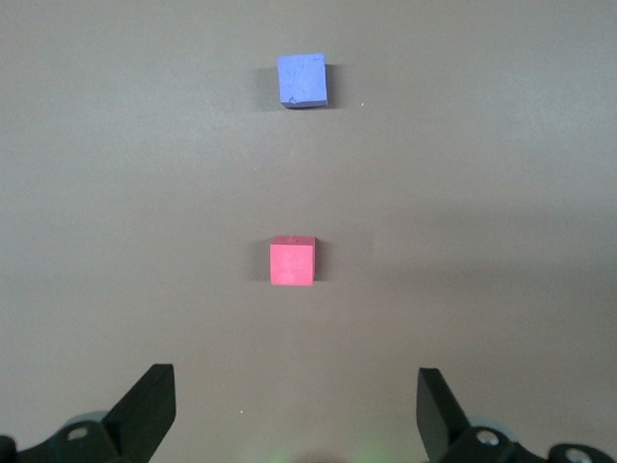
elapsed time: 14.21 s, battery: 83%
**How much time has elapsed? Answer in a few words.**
14.21 s

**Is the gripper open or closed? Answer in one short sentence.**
The gripper is open.

**I want to know how far the spot at pixel <284, 246> is from the camera. Give it in millimeters. Leave out the unit.**
577

**How far back from the lens is the bluish-purple matte cube at pixel <302, 81> (millimeters)? Leave out the unit.**
538

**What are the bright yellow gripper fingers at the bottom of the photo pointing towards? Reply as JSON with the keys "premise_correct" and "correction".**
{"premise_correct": false, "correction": "The gripper fingers are black, not bright yellow."}

**How far back from the lens is the spot at pixel <189, 264> (millimeters)? Leave out the unit.**
652

**Can you see whether the pinkish-red matte cube at pixel <294, 261> or the spot at pixel <234, 383> is farther from the camera?**
spot at pixel <234, 383>

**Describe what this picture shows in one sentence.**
A blue cube and a pink cube sit on a plain greyish surface, with two black gripper fingers at the bottom corners of the view.

